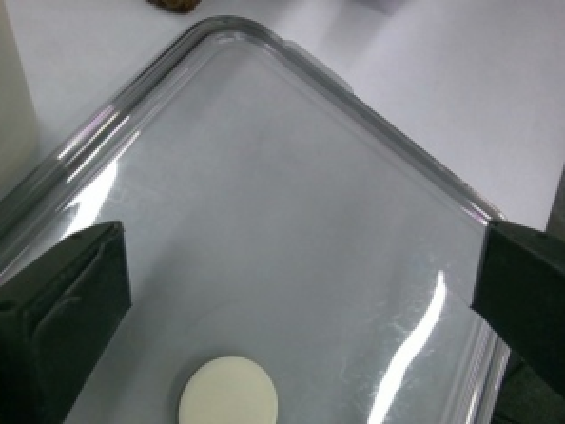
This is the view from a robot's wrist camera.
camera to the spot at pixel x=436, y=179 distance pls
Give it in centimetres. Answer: 20 cm.
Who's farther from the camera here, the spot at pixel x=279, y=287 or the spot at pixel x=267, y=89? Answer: The spot at pixel x=267, y=89.
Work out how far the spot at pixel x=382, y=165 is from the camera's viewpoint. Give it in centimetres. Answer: 19 cm.
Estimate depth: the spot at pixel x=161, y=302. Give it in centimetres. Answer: 14 cm.
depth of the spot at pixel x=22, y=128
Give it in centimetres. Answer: 12 cm.
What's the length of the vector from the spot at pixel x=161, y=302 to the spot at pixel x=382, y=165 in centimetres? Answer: 12 cm.
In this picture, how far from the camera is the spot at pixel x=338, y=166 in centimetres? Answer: 18 cm.
